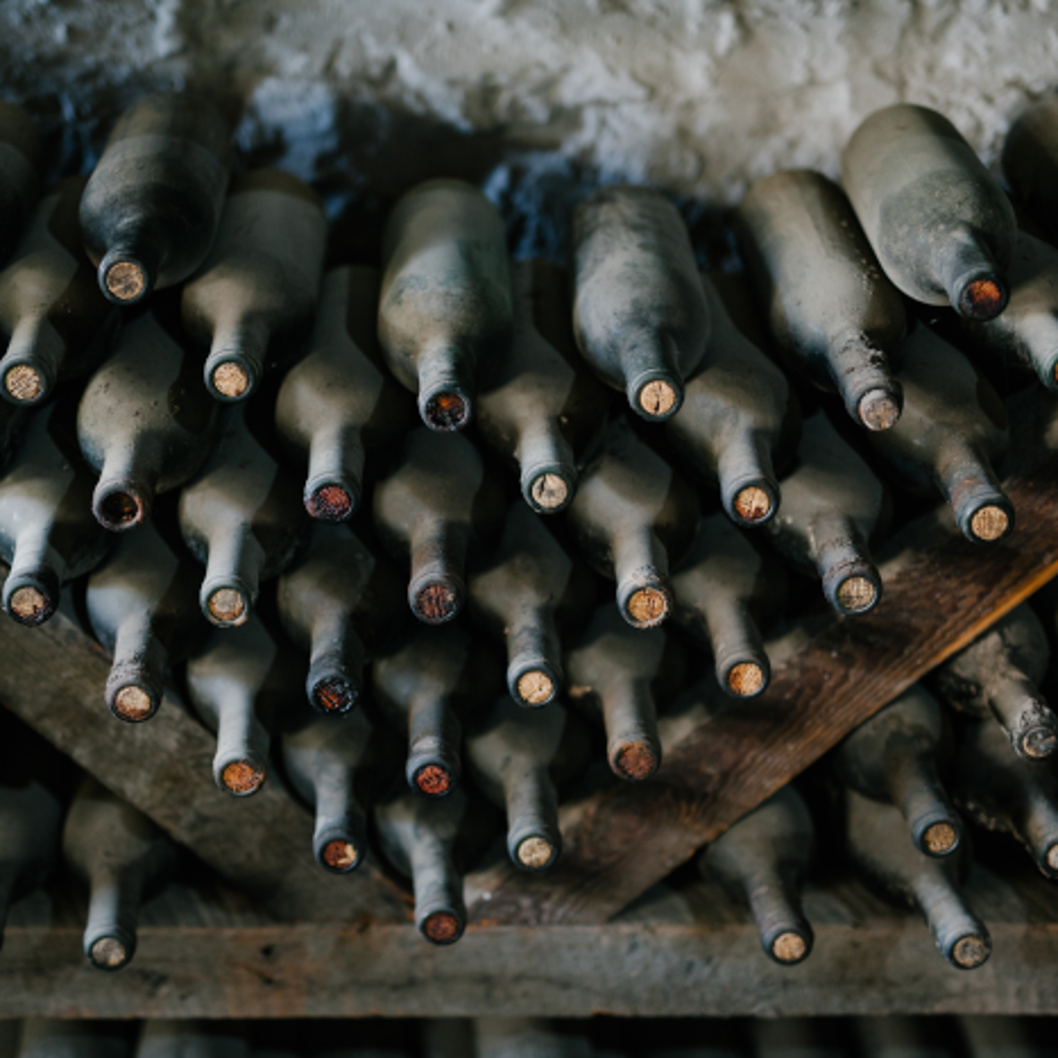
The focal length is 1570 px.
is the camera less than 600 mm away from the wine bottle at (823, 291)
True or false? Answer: False.
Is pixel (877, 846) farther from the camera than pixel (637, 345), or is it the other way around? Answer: pixel (877, 846)
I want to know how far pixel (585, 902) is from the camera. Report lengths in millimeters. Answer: 1068
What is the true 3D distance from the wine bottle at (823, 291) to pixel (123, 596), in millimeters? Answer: 477
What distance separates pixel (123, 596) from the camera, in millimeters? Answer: 988
